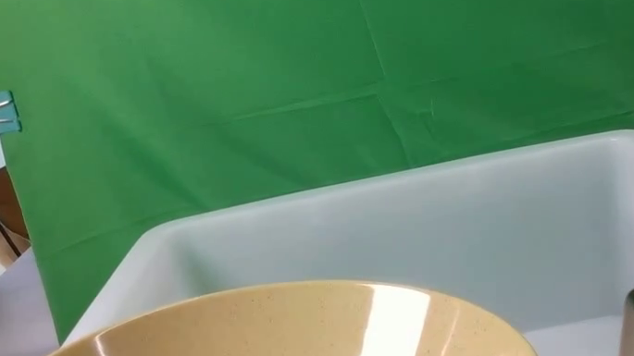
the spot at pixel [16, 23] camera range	68.4 centimetres
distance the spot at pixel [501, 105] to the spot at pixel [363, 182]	12.7 centimetres
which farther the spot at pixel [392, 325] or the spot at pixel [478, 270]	the spot at pixel [478, 270]
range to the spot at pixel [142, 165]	69.8 centimetres
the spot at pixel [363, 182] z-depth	66.0 centimetres
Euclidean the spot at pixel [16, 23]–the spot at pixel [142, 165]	14.9 centimetres
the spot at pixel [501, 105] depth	65.9 centimetres
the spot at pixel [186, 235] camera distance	66.7 centimetres
